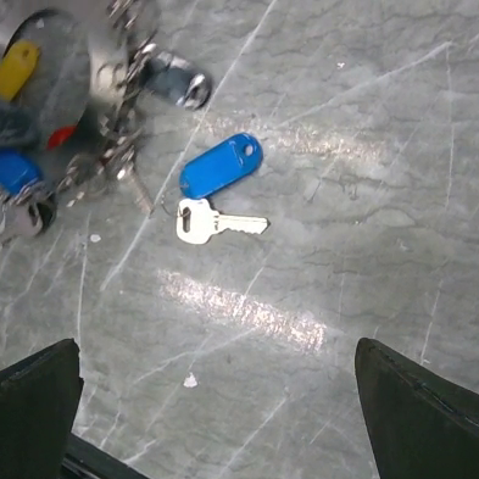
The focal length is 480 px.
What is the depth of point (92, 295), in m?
0.304
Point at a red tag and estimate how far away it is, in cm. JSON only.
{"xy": [62, 133], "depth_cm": 29.8}
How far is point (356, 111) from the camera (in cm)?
22.1
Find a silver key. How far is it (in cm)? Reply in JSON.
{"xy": [198, 222], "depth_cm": 26.2}
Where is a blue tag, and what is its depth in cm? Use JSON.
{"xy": [233, 159], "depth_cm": 24.7}
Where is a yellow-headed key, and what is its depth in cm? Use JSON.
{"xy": [14, 72], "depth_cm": 30.8}
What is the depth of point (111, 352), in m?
0.301
